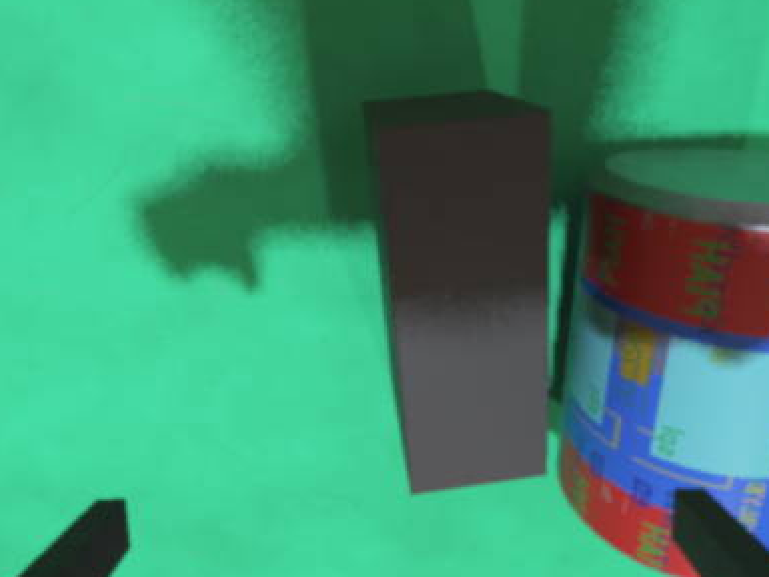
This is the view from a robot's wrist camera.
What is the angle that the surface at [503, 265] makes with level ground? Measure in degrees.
0
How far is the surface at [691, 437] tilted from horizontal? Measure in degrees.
34
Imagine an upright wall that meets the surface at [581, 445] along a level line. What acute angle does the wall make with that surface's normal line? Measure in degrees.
81
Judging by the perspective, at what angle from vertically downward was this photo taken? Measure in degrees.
25
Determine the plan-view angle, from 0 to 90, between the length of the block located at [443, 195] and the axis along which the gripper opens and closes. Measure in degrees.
87
